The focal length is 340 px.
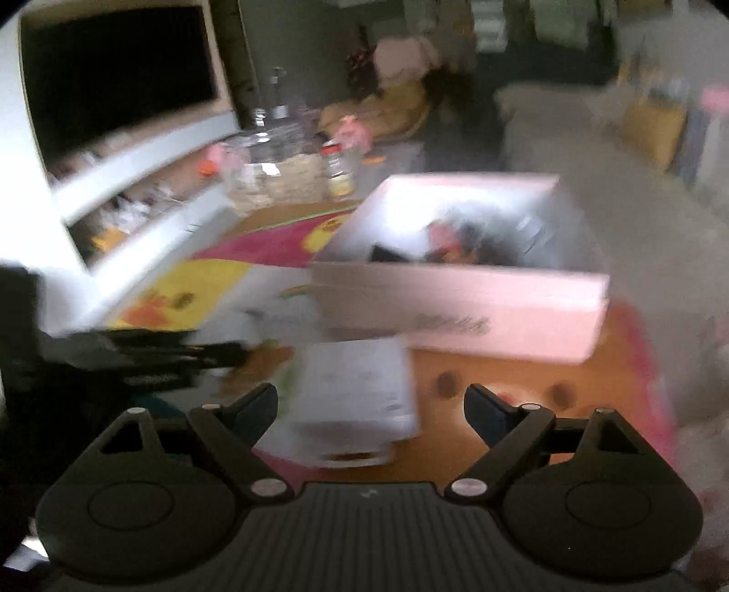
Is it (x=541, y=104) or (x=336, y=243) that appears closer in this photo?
(x=336, y=243)

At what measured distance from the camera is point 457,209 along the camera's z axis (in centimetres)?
36.6

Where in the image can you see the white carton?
[356,396]

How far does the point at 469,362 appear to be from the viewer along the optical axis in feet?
0.749

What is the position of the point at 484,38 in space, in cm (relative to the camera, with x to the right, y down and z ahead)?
(74.5, -174.2, 158.4)

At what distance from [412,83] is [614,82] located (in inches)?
56.61

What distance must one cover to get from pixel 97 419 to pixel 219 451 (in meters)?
0.159

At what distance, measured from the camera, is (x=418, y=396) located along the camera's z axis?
21.4cm

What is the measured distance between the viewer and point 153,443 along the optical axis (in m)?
0.064

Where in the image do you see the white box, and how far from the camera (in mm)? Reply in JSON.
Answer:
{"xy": [460, 292], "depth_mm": 207}

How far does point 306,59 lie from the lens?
2.578 meters

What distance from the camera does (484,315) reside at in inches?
8.28

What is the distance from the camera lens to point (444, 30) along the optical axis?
1.916 metres

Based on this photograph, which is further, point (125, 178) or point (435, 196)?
point (125, 178)

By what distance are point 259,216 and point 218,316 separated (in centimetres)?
30.0

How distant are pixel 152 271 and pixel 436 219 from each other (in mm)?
1994

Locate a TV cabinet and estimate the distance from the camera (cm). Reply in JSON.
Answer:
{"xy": [114, 137], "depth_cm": 149.8}

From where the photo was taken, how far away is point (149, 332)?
244mm

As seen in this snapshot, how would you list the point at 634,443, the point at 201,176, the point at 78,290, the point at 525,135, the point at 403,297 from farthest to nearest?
the point at 201,176 → the point at 78,290 → the point at 525,135 → the point at 403,297 → the point at 634,443

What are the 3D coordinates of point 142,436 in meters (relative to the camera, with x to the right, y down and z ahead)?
(-0.056, 0.032, 0.066)
